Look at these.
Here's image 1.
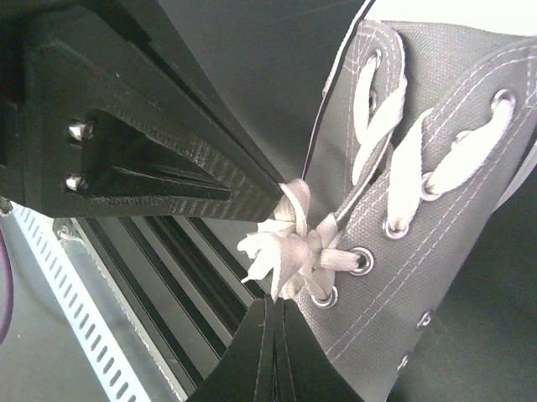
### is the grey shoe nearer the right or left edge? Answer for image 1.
right

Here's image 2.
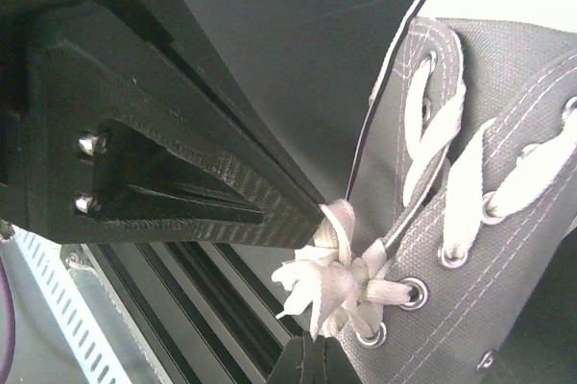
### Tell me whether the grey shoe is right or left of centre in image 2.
right

